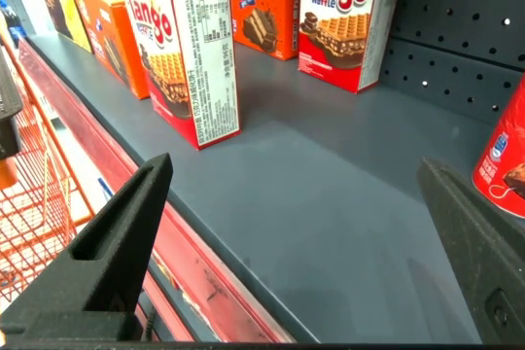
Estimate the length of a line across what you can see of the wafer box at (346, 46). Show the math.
Actual size ≈ 10.5 cm
Edge pixels: (299, 46), (384, 46)
Size in pixels = 384 − 299 = 85 px
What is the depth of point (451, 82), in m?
0.353
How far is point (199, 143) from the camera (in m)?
0.291
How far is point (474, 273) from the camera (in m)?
0.089
